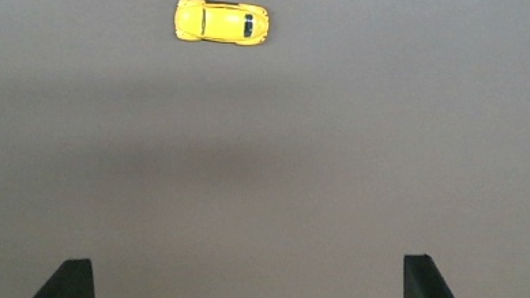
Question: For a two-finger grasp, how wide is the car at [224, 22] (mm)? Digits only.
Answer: 43

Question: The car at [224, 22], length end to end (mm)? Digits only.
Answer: 109

